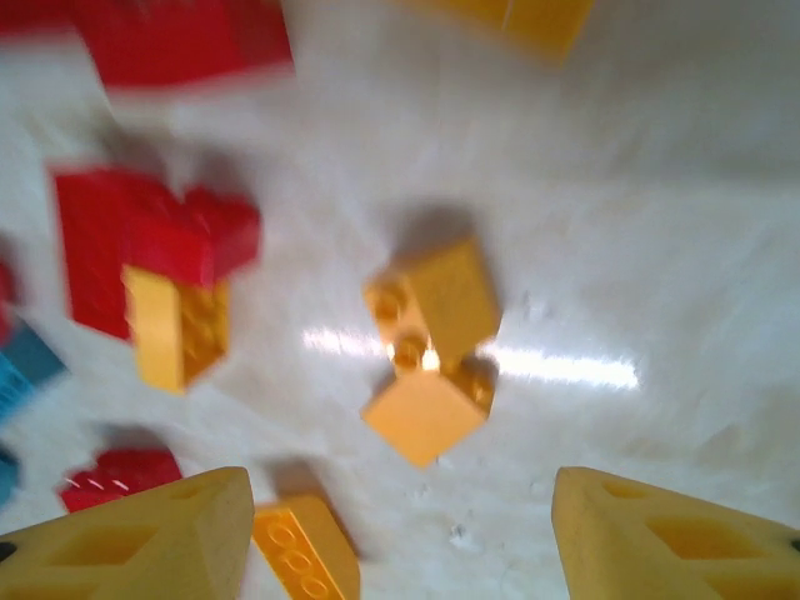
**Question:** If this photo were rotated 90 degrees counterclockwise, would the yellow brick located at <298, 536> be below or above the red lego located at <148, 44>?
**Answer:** above

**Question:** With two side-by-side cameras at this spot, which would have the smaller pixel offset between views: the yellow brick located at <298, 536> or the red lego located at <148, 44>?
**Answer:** the yellow brick

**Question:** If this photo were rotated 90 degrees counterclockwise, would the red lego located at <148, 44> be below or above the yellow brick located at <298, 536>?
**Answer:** below

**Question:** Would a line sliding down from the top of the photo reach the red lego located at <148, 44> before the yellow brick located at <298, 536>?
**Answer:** yes

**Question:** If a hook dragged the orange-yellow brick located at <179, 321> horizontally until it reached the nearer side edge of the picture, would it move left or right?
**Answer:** left

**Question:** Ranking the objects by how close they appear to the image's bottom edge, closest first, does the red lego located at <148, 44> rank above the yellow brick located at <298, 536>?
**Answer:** no

